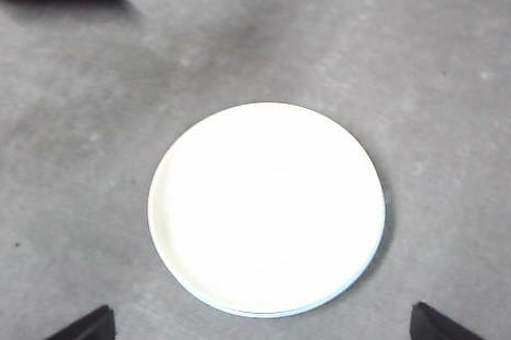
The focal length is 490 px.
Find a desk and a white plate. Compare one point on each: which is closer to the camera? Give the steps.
Desk: at (494, 85), depth ≈ 50.1 cm
White plate: at (265, 209), depth ≈ 45.3 cm
Comparison: 45.3 < 50.1
Closer: white plate
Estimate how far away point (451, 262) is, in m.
0.413
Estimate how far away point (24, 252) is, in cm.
46.3
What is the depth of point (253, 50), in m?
0.566
